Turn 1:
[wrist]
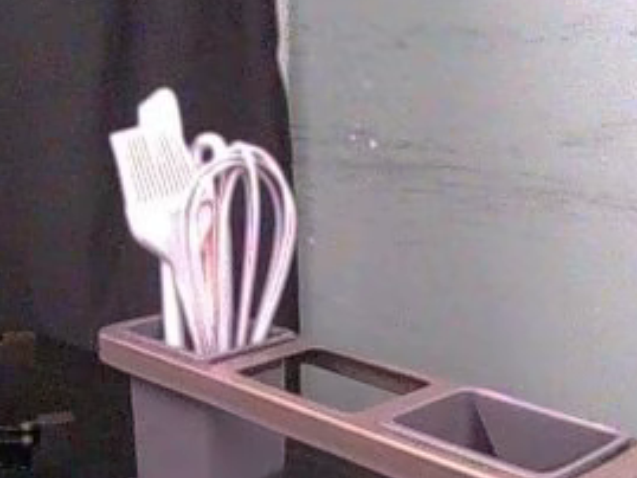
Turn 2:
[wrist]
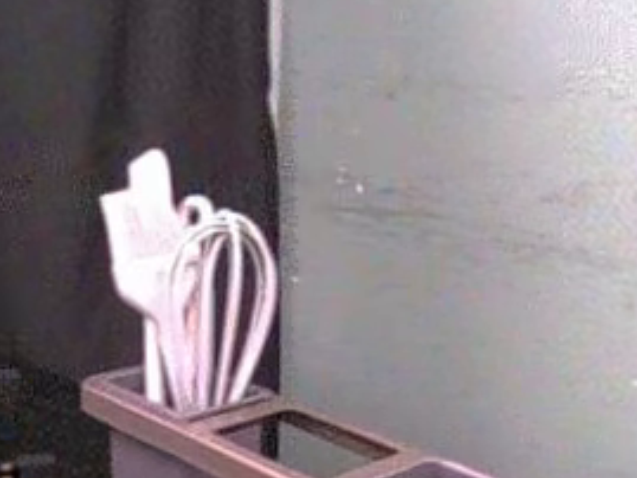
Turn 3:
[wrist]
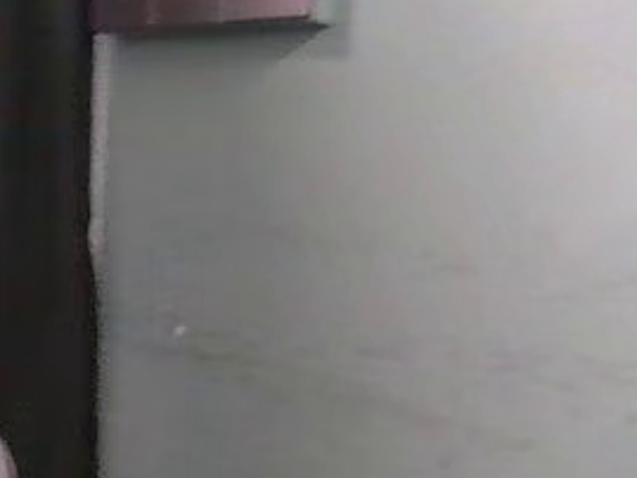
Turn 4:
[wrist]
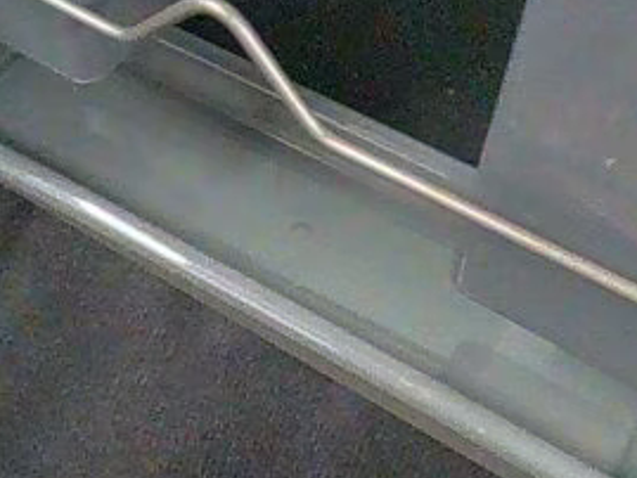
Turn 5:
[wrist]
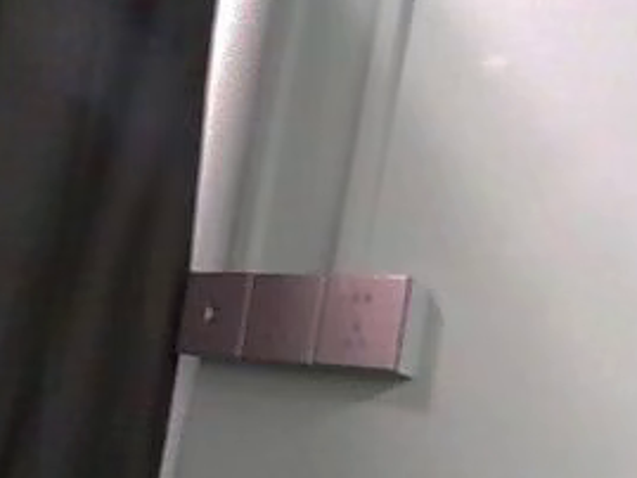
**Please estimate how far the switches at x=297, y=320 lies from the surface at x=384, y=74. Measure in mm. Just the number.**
260

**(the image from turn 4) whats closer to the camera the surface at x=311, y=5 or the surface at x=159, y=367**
surface at x=159, y=367

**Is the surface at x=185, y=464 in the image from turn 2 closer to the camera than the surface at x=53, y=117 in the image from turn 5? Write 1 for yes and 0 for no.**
1

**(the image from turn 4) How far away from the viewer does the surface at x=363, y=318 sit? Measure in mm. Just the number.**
233

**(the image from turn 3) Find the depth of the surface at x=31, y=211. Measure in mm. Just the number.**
939

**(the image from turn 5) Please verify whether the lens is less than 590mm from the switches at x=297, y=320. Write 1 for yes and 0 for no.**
0

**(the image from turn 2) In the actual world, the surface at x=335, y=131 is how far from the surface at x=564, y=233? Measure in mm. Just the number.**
279

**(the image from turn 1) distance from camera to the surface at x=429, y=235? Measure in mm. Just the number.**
961

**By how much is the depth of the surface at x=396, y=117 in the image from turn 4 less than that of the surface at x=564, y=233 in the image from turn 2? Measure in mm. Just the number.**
582

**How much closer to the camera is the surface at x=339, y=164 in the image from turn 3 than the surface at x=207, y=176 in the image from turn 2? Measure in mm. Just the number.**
183

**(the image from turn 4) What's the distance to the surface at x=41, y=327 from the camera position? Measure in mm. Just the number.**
231

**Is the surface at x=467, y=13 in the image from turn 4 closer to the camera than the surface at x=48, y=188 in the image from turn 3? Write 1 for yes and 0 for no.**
1

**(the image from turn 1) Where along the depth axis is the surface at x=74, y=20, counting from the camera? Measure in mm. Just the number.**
931

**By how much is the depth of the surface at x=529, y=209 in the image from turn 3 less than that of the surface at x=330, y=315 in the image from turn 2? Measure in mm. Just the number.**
295

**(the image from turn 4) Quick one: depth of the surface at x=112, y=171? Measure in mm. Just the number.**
254

